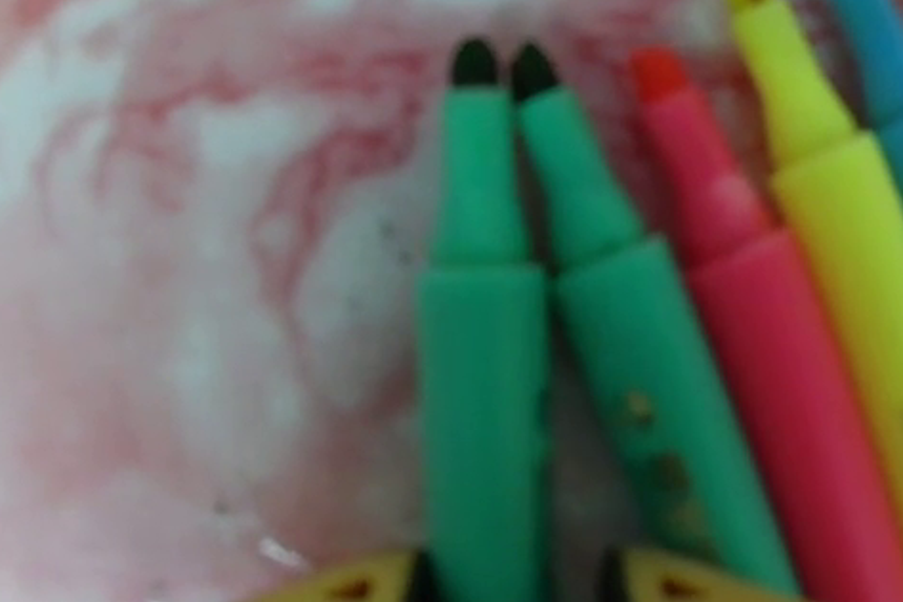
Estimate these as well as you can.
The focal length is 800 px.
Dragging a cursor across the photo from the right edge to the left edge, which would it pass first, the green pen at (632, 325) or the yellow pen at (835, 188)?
The yellow pen.

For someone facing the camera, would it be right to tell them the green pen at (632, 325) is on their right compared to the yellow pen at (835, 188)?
Yes.

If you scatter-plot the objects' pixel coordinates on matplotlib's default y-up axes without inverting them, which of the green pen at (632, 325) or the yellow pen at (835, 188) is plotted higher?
The green pen.

